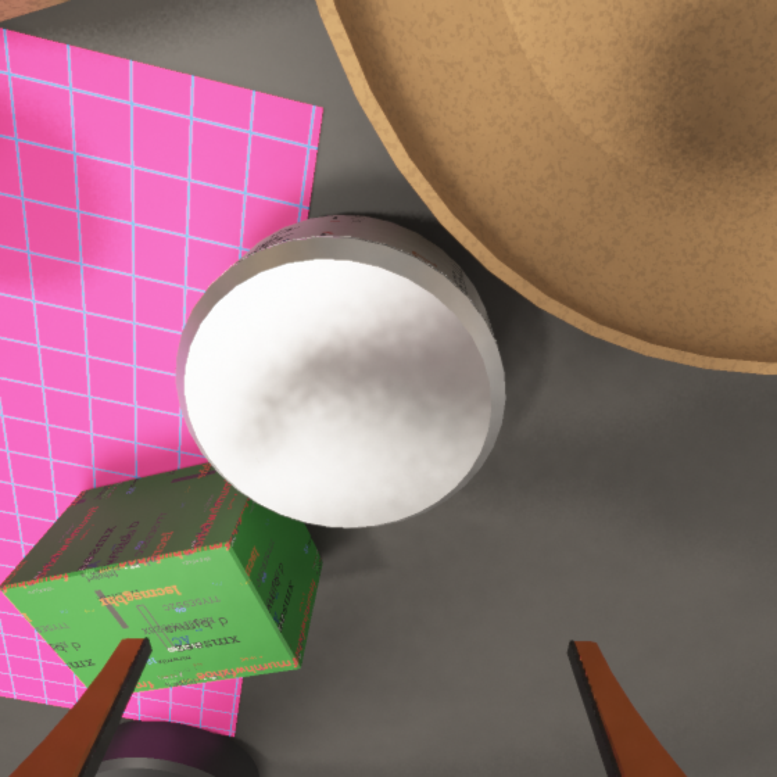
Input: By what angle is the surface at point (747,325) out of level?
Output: 47 degrees
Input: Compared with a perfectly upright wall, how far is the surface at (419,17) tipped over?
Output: 58 degrees
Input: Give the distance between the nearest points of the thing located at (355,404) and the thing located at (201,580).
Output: 0.4 cm
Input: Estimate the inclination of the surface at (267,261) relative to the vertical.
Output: 45 degrees
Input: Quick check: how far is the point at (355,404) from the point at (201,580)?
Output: 7.0 cm
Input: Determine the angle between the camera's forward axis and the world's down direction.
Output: 28 degrees
